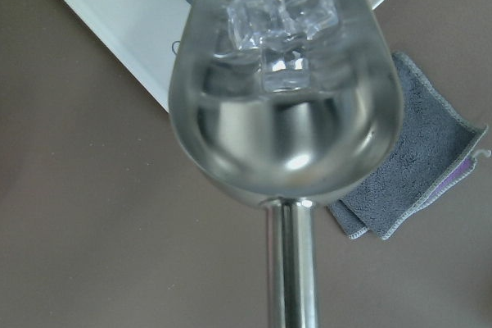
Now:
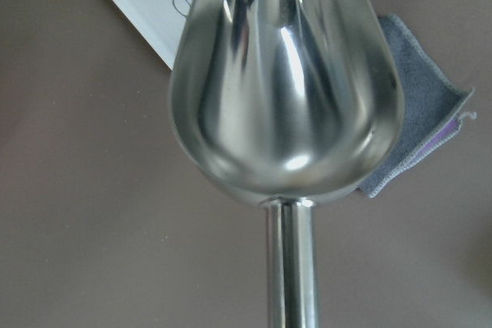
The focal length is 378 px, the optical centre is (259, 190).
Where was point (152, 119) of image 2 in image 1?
[155, 166]
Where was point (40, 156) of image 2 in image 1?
[40, 207]
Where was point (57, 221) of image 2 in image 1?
[60, 272]
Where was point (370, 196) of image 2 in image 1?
[383, 238]
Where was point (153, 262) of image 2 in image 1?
[159, 311]
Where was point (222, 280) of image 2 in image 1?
[231, 326]
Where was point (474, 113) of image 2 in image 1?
[488, 151]
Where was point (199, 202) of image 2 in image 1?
[205, 249]
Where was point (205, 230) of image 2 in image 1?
[212, 277]
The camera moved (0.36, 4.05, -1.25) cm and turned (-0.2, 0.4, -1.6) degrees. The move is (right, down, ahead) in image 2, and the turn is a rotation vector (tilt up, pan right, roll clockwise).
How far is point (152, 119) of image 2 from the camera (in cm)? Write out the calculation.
Same point in image 1: (155, 166)
Lens distortion: small
With the camera's turn undone = (155, 166) rotated by (0.2, -0.4, 1.6) degrees = (153, 162)
Shift in y = 162 - 119 = 43 px
Pixels from centre = 162 - 190 = -28 px
Depth = (focal length * move down - pixels from centre * move ahead) / shift = (378 * 4.05 - (-28) * (-1.25)) / 43 = (1530.9 - 35) / 43 = 1495.9 / 43 = 34.8 cm
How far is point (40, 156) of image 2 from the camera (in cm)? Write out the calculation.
Same point in image 1: (40, 207)
Lens distortion: small
With the camera's turn undone = (40, 207) rotated by (0.2, -0.4, 1.6) degrees = (36, 200)
Shift in y = 200 - 156 = 44 px
Pixels from centre = 200 - 190 = 10 px
Depth = (focal length * move down - pixels from centre * move ahead) / shift = (378 * 4.05 - 10 * (-1.25)) / 44 = (1530.9 - (-12.5)) / 44 = 1543.4 / 44 = 35.1 cm
